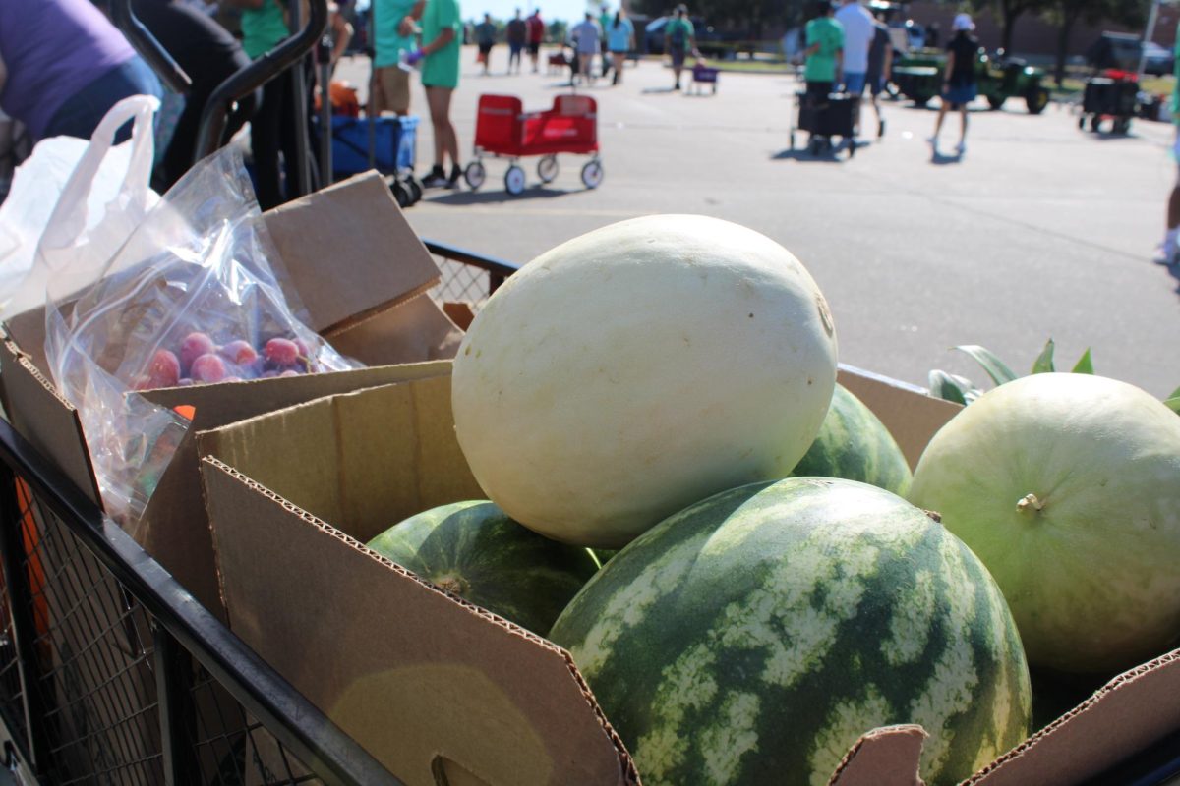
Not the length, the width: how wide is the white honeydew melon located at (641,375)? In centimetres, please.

17.3

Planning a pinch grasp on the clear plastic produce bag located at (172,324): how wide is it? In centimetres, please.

25.5

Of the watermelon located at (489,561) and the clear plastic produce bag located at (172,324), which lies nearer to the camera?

watermelon

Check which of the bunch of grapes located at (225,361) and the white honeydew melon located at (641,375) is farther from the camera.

bunch of grapes

